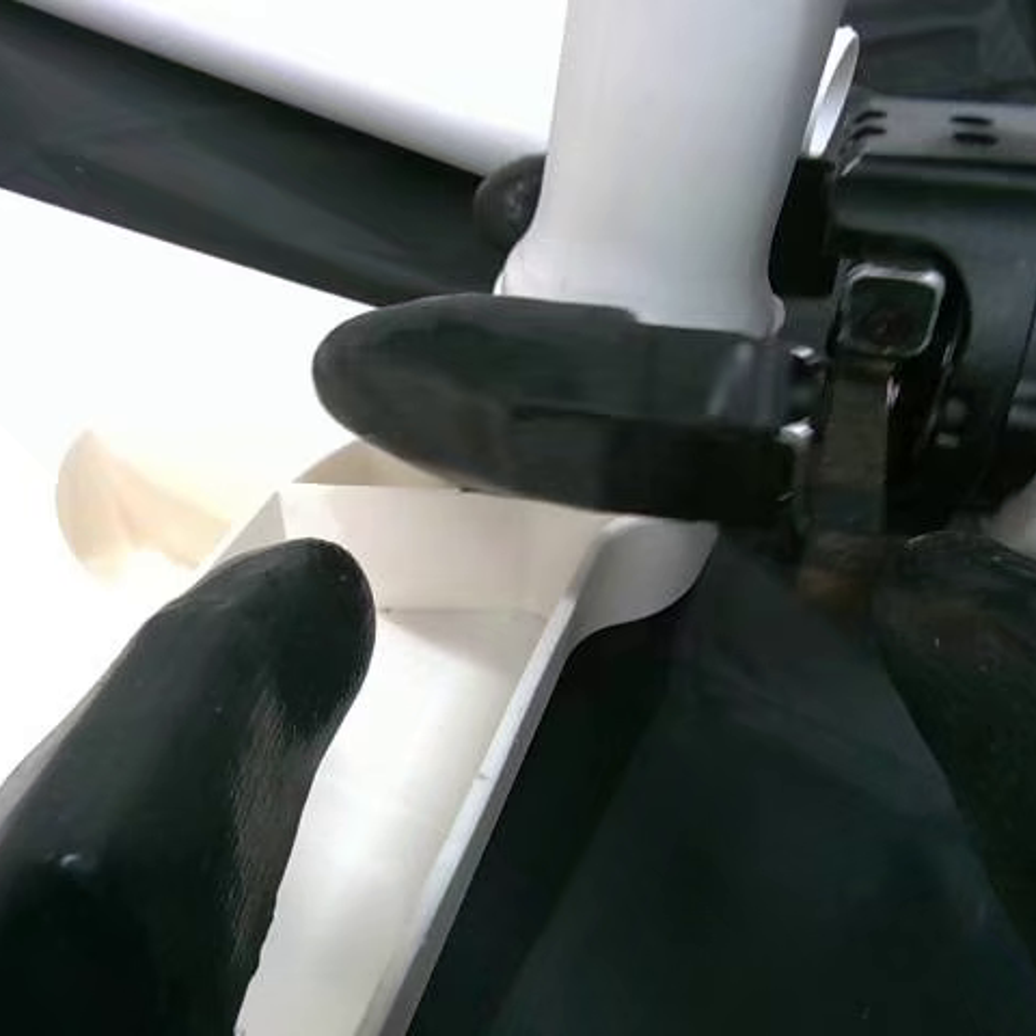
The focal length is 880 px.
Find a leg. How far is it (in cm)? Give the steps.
Position in the image: (672, 152)
Edge pixels: (553, 119), (789, 173)
Apparent span = sqrt((789 - 553)^2 + (173 - 119)^2) = 242 px
Actual span: about 3.6 cm
Distance = focal length * actual span / apparent span = 880 * 3.6 / 242 = 13.1 cm
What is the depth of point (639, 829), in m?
0.179
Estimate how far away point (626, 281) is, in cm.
13.6
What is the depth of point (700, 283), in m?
0.134
